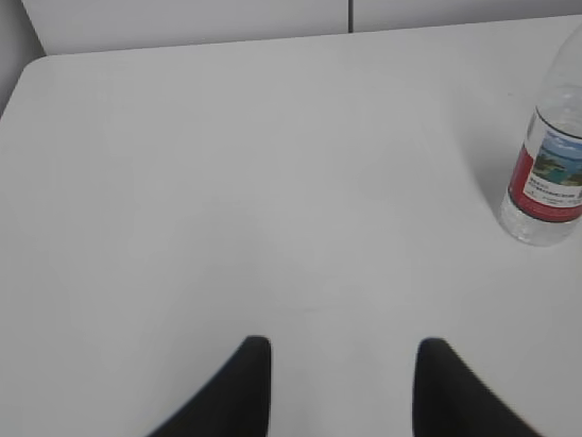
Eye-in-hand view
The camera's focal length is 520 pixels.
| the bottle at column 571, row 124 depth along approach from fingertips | 10.3 inches |
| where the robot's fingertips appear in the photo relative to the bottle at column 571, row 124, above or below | below |
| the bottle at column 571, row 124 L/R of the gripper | right |
